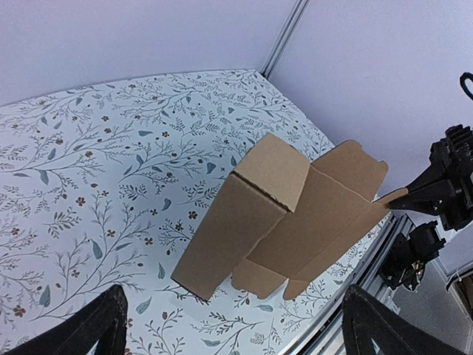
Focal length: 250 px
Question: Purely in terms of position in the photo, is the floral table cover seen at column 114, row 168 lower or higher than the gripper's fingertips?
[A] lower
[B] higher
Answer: [B] higher

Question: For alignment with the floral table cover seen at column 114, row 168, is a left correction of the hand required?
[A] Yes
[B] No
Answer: [A] Yes

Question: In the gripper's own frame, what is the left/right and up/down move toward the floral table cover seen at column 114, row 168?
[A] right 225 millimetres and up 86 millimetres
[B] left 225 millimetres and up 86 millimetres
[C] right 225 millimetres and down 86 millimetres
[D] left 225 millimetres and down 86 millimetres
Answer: [D] left 225 millimetres and down 86 millimetres

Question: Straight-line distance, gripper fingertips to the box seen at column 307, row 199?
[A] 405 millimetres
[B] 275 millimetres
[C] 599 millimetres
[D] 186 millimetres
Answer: [D] 186 millimetres

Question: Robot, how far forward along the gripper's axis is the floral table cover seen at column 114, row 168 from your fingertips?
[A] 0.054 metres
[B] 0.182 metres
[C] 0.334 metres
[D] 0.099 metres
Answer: [C] 0.334 metres

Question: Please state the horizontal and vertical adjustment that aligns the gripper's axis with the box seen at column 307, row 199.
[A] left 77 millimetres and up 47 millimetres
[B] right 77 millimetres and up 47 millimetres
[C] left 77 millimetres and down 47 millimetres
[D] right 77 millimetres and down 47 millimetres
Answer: [D] right 77 millimetres and down 47 millimetres

